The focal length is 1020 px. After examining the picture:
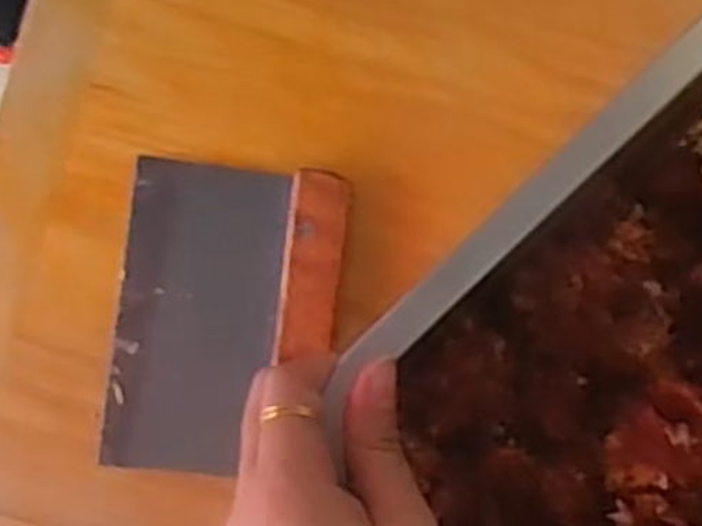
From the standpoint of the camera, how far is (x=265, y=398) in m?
0.344

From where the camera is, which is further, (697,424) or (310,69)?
(310,69)

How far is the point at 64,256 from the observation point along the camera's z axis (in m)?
0.521

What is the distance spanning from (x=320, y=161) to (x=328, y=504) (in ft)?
0.743

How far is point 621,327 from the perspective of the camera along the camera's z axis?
0.414 meters

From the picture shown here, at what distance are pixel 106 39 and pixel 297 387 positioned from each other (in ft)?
0.860

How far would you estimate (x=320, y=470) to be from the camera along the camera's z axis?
0.322 m

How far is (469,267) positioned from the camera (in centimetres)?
35.3

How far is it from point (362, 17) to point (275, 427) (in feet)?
0.830

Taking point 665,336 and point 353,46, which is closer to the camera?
point 665,336

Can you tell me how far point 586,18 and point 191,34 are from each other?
0.195 m

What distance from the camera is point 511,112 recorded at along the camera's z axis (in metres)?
0.496

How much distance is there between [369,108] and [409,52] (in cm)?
3.4

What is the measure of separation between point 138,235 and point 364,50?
0.146m

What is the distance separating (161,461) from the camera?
1.693 feet

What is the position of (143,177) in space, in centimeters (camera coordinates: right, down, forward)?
(-10.4, -4.3, 51.5)

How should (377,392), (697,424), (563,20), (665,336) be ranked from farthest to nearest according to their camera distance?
(563,20)
(665,336)
(697,424)
(377,392)

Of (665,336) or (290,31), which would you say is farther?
(290,31)

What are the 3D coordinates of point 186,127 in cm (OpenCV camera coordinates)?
(-8.2, -6.8, 51.4)

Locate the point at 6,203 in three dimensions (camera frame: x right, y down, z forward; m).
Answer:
(-0.174, -0.030, 0.519)

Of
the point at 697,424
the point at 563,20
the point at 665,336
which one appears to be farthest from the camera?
the point at 563,20

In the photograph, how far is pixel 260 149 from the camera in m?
0.508

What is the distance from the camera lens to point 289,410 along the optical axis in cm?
33.2
